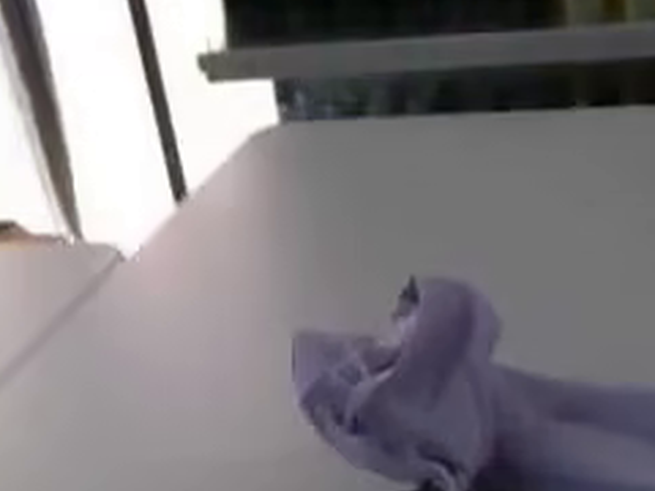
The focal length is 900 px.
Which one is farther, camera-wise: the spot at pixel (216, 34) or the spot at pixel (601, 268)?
Looks like the spot at pixel (216, 34).
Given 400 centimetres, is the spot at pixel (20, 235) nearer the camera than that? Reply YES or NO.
YES
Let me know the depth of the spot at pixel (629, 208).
I'd estimate 44.2 centimetres.
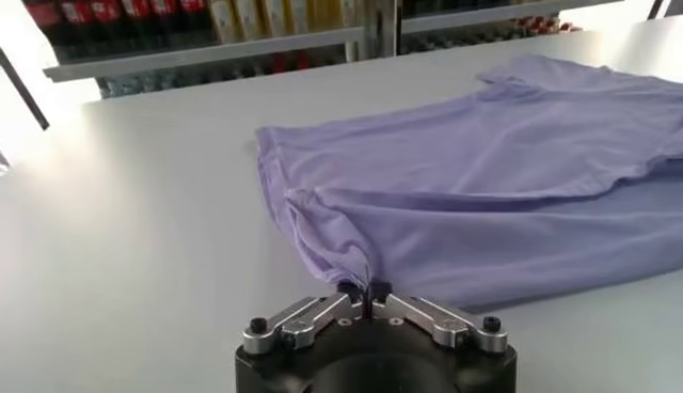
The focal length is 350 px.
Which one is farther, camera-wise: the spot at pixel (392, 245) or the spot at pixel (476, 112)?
Looks like the spot at pixel (476, 112).
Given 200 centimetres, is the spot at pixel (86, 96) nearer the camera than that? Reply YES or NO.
YES
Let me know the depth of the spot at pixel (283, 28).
I'd estimate 103.0 centimetres.
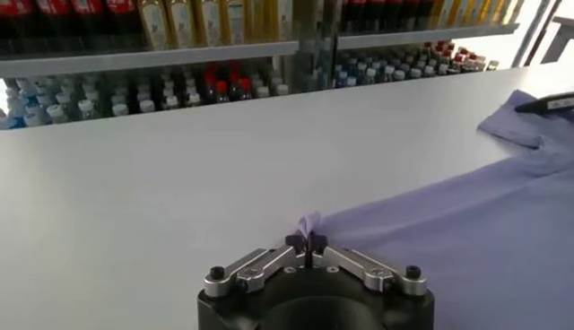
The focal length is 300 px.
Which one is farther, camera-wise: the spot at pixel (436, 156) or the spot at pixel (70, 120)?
Looks like the spot at pixel (70, 120).
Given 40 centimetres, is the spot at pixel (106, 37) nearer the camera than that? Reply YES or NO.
NO
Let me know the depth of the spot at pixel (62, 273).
I'd estimate 20.4 centimetres.
